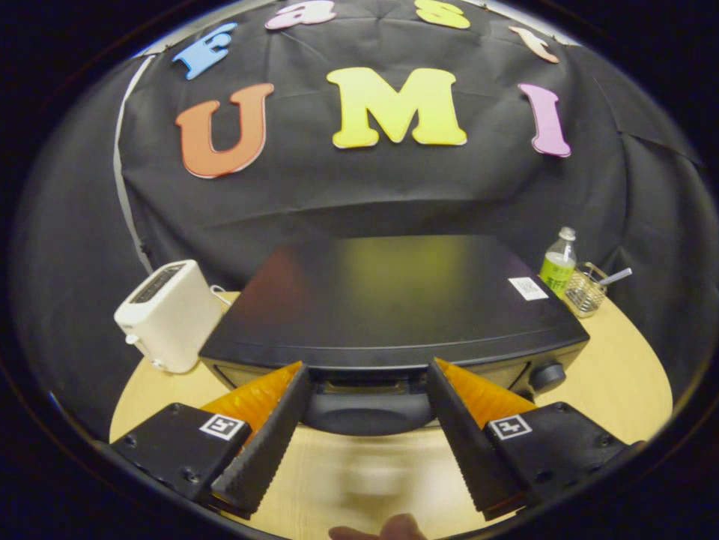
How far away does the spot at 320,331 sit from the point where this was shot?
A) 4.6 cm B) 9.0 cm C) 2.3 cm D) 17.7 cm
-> D) 17.7 cm
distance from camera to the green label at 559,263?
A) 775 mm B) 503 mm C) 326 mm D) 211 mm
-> C) 326 mm
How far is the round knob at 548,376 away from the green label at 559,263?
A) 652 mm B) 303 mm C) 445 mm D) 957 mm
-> B) 303 mm
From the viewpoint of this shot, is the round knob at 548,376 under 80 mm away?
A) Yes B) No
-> B) No
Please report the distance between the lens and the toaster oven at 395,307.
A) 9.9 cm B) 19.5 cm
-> B) 19.5 cm
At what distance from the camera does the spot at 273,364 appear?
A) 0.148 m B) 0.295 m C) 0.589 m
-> A) 0.148 m
